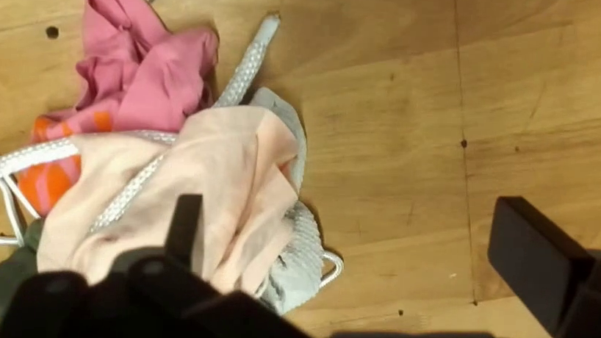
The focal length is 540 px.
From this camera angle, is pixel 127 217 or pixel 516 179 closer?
pixel 127 217

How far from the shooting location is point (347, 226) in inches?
17.93

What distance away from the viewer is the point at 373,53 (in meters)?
0.400

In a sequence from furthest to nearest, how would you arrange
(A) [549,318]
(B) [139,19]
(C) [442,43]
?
(C) [442,43], (B) [139,19], (A) [549,318]

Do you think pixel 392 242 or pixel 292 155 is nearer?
pixel 292 155

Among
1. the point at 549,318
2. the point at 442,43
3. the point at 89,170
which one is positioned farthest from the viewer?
the point at 442,43

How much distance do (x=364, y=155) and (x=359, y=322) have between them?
6.29 inches

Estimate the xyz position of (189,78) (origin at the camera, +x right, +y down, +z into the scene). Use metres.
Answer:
(-0.073, -0.059, 0.347)

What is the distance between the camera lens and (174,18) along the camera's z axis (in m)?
0.377

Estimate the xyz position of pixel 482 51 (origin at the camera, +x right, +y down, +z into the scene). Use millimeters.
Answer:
(132, -87, 407)

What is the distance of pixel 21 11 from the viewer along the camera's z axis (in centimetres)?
36.4

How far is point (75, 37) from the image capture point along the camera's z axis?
375mm

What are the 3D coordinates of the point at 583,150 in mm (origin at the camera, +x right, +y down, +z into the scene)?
(220, -15, 446)

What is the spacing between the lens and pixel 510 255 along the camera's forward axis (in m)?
0.157

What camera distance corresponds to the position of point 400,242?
0.465 metres

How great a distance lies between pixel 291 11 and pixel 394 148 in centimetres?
13.4

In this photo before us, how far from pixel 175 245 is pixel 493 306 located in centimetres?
43.4

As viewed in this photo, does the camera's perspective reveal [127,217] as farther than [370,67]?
No

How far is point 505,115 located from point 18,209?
39.5 cm

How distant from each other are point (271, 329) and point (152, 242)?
0.224 meters

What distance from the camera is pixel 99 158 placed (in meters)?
0.340

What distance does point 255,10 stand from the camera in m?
0.381

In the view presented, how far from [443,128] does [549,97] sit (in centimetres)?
8.1
